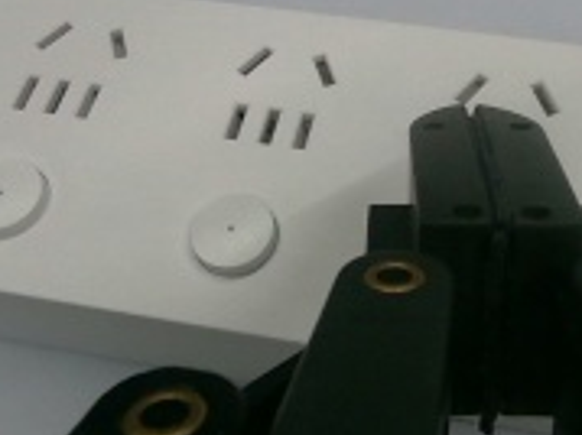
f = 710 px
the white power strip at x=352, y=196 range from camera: 0.123 m
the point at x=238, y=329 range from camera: 0.115 m
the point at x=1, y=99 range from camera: 0.145 m
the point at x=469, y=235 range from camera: 0.081 m
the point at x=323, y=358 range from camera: 0.066 m
